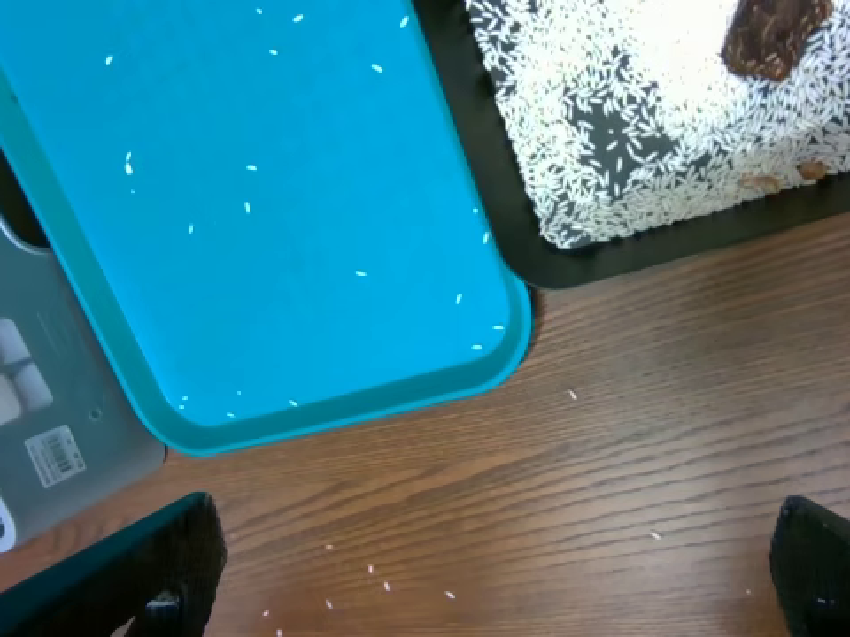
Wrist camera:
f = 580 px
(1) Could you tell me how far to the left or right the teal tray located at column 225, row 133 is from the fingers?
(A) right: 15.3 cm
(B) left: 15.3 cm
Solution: (B) left: 15.3 cm
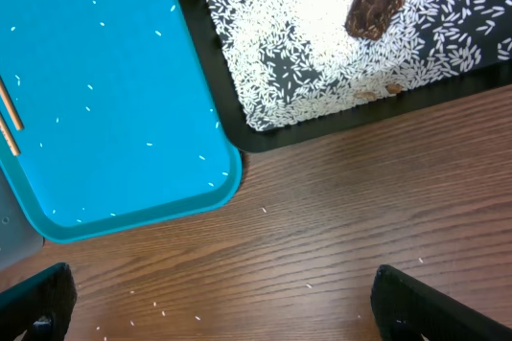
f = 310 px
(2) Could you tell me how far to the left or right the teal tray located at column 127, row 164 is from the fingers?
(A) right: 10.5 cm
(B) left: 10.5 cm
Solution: (B) left: 10.5 cm
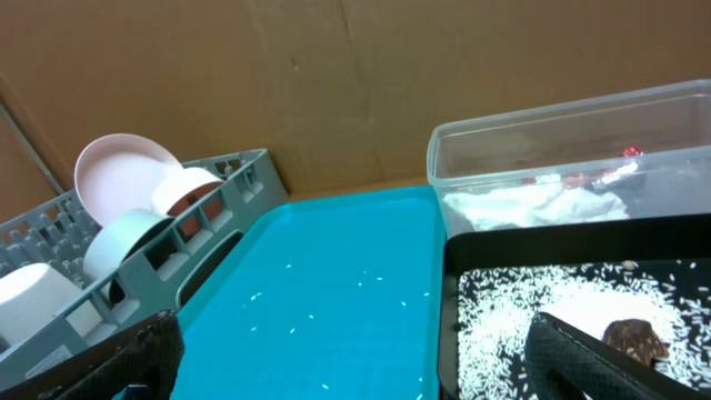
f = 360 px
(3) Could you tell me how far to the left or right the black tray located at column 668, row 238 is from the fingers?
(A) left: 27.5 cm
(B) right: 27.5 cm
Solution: (B) right: 27.5 cm
